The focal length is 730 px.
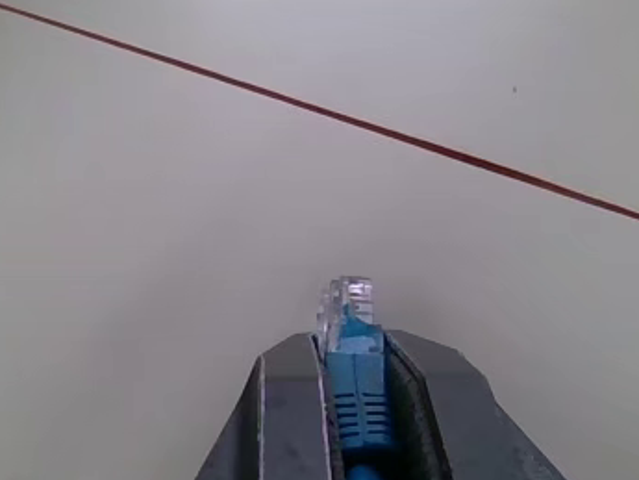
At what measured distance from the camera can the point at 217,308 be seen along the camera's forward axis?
11.8 centimetres

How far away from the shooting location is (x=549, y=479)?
7.0 centimetres

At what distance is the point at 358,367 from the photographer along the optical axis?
0.287 feet

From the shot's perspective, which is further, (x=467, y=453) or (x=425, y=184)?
(x=425, y=184)

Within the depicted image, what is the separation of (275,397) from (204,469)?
10 mm

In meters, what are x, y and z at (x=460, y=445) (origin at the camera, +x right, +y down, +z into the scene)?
(0.013, 0.020, 0.069)

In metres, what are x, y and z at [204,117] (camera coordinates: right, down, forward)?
(-0.024, -0.025, 0.151)

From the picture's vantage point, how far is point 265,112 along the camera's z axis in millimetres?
150

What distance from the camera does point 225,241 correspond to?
129 millimetres

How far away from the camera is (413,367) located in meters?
0.080

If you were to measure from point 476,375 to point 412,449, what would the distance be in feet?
0.038

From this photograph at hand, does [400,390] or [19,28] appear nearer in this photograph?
[400,390]

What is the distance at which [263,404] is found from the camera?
0.239 feet

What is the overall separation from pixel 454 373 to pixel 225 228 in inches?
2.46

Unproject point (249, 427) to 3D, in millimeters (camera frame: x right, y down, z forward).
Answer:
(-7, 19, 72)

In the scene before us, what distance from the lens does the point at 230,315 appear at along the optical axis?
118mm

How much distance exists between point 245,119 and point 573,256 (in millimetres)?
67

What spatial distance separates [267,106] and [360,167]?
0.025 m

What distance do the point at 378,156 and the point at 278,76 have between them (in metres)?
0.031

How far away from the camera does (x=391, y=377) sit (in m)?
0.083
